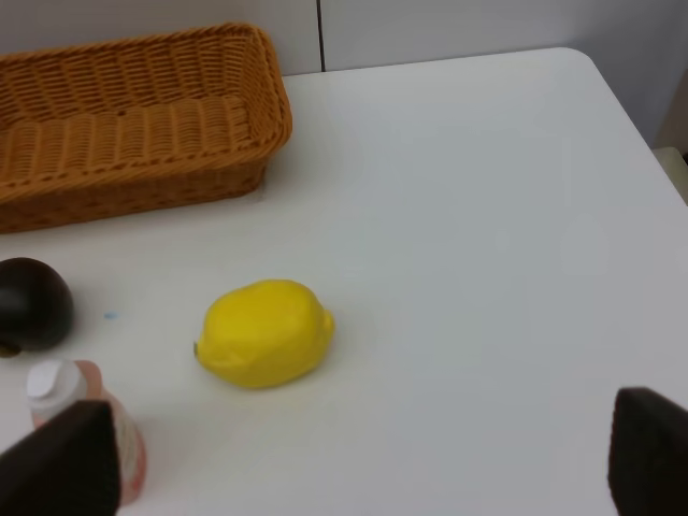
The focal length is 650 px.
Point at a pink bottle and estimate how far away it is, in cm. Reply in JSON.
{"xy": [58, 382], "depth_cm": 30.9}
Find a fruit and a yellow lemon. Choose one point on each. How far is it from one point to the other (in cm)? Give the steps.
Fruit: at (37, 305), depth ≈ 42.4 cm
Yellow lemon: at (269, 330), depth ≈ 39.2 cm
Gap in the image plane ≈ 15.4 cm
Depth gap = 42.4 - 39.2 = 3.2 cm
Distance = √(gap in the image plane² + depth gap²) = √(15.4² + 3.2²) = 15.7 cm
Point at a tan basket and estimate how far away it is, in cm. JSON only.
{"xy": [137, 124], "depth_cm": 61.4}
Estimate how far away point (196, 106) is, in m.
0.629
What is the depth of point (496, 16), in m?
0.652
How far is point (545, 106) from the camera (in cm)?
61.6
